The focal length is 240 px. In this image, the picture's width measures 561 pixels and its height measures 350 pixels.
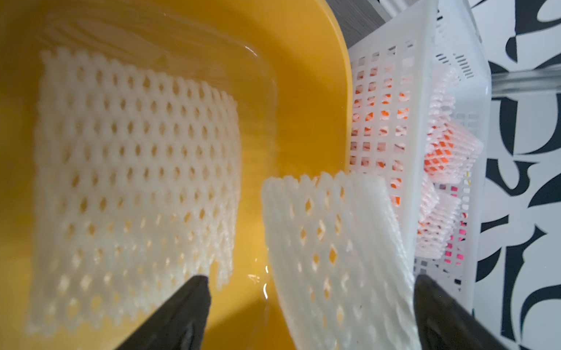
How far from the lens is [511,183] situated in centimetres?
45.3

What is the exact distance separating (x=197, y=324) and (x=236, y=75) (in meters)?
0.129

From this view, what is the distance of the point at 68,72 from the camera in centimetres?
10.3

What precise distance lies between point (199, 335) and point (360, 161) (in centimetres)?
12.5

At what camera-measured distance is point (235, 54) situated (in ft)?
0.514

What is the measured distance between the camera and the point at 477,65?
0.247 m

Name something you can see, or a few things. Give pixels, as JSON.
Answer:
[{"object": "loose foam net", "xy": [335, 263]}, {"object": "flattened net", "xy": [134, 183]}]

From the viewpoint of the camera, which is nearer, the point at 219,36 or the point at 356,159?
the point at 219,36

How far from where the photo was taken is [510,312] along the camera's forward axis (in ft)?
1.496

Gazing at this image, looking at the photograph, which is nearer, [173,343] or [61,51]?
[173,343]

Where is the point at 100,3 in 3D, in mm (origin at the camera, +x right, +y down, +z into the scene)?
(-79, -72, 111)

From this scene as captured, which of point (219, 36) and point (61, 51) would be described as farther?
point (219, 36)

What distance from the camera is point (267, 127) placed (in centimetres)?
17.7

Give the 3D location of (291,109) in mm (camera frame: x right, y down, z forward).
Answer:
(9, -43, 167)

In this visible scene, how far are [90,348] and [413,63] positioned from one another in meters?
0.218

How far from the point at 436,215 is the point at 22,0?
11.53 inches

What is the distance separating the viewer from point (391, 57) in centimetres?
15.2

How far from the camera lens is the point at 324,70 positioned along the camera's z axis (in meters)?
0.139
